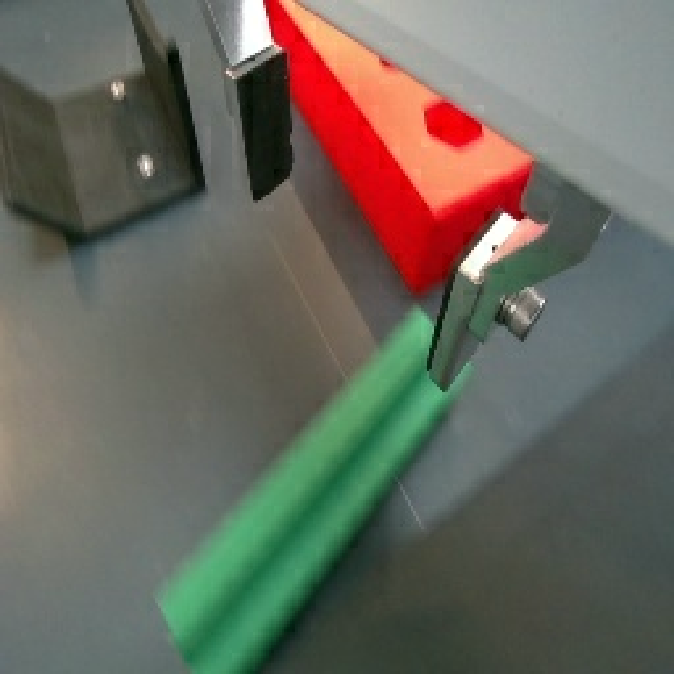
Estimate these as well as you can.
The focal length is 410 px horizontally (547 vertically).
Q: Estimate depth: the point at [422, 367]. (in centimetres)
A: 19.0
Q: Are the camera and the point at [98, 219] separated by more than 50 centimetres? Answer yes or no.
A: No
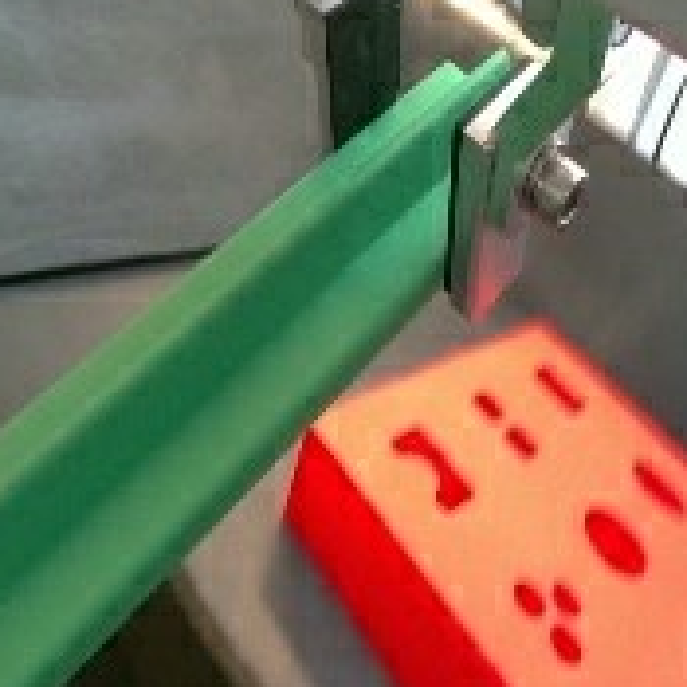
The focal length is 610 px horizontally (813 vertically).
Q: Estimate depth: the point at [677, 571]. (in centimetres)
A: 30.7
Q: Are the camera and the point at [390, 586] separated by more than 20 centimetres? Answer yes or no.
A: Yes
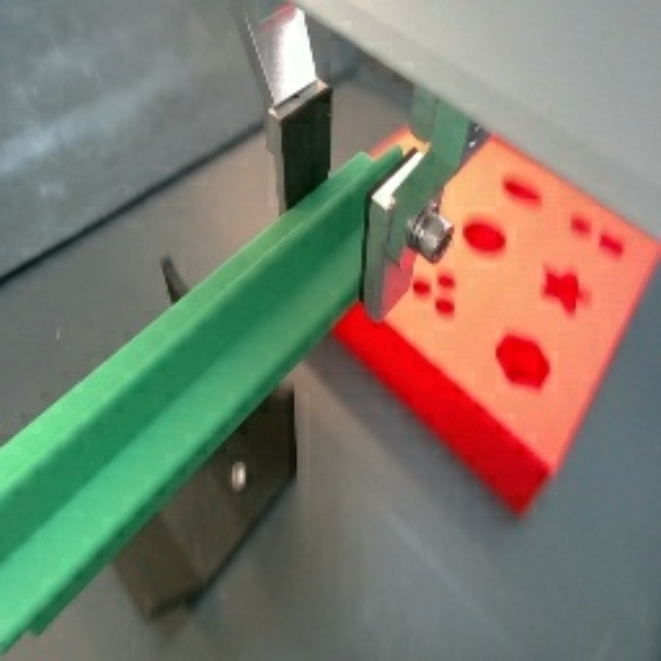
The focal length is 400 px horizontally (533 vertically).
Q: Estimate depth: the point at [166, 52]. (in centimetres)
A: 44.3
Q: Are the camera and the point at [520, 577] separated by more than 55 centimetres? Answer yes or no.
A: No
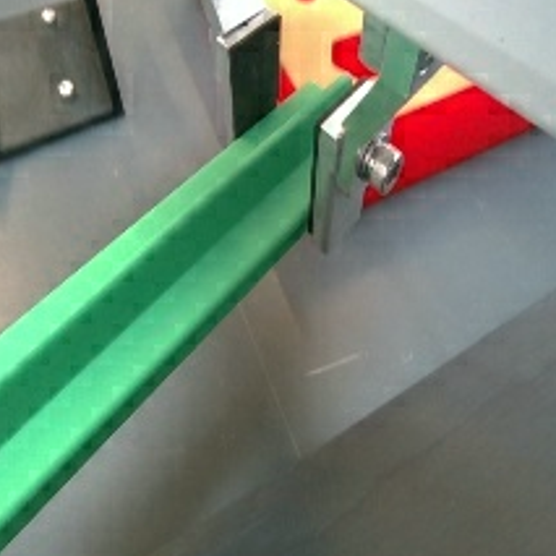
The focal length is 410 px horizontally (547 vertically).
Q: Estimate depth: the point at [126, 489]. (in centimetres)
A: 17.4
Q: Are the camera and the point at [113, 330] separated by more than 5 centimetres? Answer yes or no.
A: Yes
